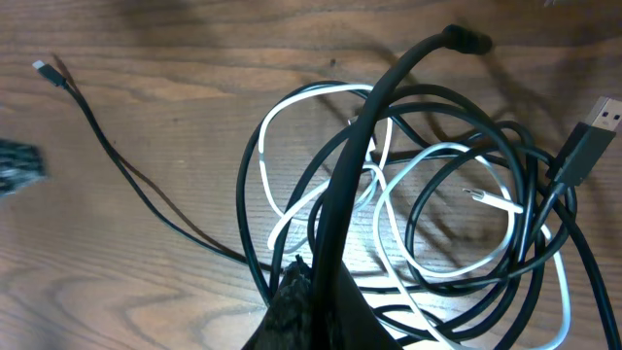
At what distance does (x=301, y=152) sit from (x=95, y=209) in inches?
9.31

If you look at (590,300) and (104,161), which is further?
(104,161)

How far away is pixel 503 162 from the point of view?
0.625ft

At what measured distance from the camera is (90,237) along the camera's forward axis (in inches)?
13.09

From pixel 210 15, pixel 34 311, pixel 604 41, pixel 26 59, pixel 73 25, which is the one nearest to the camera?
pixel 604 41

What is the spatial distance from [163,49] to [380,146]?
0.196 meters

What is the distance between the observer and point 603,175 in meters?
0.180

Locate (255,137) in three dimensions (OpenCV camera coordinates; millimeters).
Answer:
(-40, -27, 242)

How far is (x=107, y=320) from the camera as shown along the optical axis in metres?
0.347

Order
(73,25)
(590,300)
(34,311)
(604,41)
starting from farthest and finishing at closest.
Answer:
(34,311) > (73,25) > (590,300) > (604,41)

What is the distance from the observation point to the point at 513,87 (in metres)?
0.187

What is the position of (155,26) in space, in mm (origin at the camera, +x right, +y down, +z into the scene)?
(-127, -122, 262)

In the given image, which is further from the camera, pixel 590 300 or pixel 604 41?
pixel 590 300

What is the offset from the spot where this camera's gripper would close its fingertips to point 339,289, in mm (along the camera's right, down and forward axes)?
(8, -7, -20)

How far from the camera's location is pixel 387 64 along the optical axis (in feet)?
0.682

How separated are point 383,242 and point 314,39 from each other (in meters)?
0.153

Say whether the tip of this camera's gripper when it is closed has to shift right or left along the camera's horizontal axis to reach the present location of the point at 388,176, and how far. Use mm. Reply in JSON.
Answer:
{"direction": "right", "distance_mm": 56}

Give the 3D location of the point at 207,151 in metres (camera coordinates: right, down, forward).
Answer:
(-0.084, -0.019, 0.265)

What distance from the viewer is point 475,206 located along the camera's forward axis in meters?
0.205

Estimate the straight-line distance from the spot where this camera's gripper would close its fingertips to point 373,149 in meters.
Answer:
0.142

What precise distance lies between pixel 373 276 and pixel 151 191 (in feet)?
0.698

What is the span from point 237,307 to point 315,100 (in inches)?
7.68

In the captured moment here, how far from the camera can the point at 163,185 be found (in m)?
0.288

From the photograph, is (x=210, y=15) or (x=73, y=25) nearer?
(x=210, y=15)

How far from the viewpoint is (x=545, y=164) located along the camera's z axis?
185 millimetres

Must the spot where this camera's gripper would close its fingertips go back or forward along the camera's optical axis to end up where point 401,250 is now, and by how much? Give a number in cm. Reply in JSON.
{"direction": "forward", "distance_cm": 11.9}

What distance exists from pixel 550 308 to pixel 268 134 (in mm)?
224
